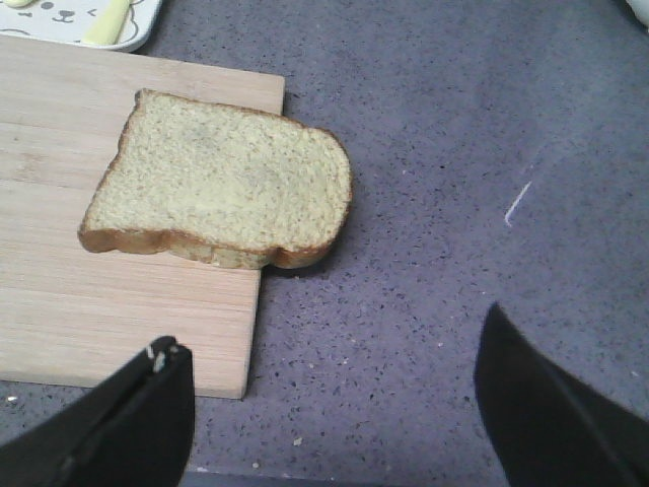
From the viewpoint of this shot, is the spot at (111, 204) under 10 centimeters away? (yes/no)
no
From the viewpoint of this shot, is the spot at (140, 289) under 17 centimeters away? (yes/no)
no
From the viewpoint of this shot, is the spot at (30, 156) under 10 centimeters away? (yes/no)
no
From the viewpoint of this shot, is the spot at (100, 295) under 20 centimeters away? (yes/no)
no
From the viewpoint of this shot, is the spot at (154, 95) under 15 centimeters away? (yes/no)
no
